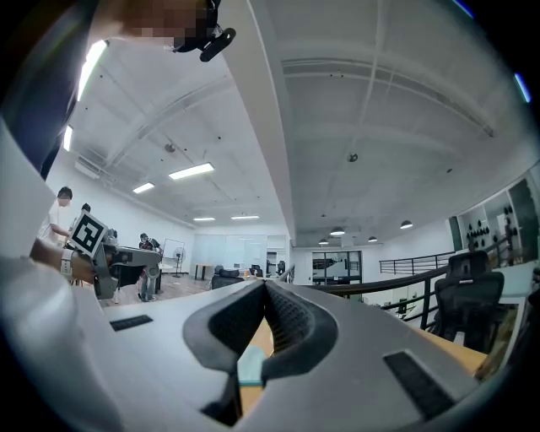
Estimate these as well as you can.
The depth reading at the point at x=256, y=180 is 3.95 meters.
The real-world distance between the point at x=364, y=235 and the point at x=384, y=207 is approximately 2.16 meters.
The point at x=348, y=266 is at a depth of 5.93 meters.
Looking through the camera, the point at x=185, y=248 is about 5.94 meters away.
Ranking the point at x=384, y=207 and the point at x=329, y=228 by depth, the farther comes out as the point at x=329, y=228.
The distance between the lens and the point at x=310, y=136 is 2.28 meters.
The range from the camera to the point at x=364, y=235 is 5.75 meters.
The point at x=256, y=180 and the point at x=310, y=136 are 2.12 meters apart.
